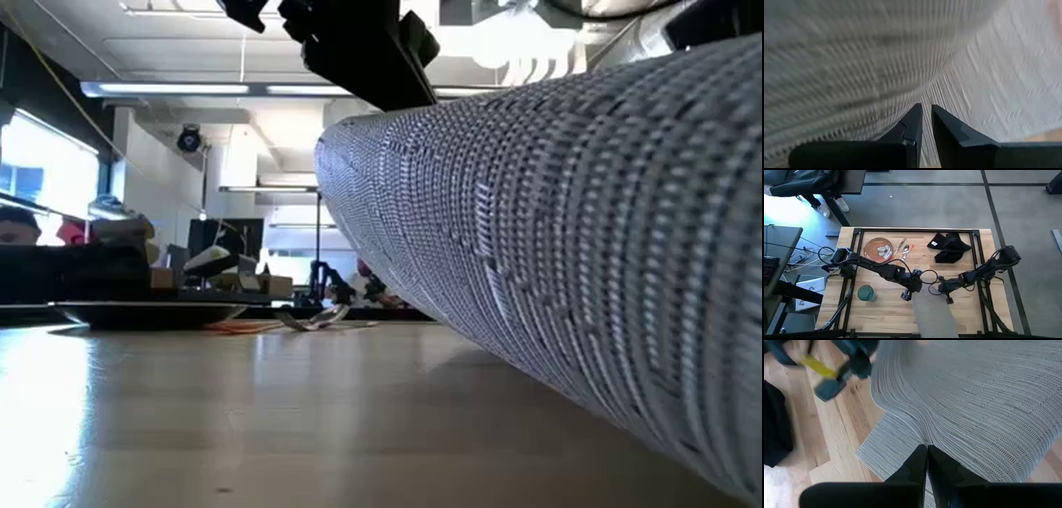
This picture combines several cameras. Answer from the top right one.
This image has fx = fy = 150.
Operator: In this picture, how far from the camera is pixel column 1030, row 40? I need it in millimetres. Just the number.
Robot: 156
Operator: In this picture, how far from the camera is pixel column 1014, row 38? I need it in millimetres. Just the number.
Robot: 159
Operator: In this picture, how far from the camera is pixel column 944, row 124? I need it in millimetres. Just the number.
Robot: 73
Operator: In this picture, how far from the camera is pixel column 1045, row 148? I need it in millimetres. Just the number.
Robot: 34
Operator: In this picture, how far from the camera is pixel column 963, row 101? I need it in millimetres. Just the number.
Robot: 133
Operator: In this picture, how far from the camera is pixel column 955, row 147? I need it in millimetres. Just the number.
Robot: 61
